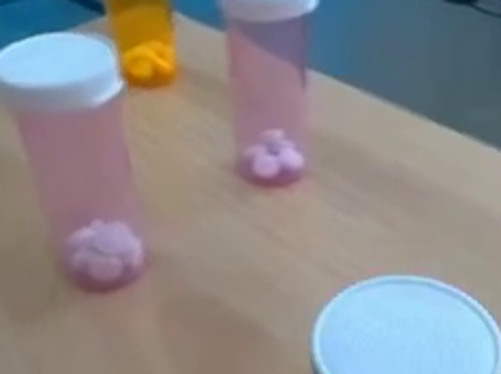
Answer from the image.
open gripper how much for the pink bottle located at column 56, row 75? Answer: 2.4 cm.
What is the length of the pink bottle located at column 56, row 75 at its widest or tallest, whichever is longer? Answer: 6.4 cm.
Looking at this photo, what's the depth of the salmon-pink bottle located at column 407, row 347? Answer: 9.1 cm.
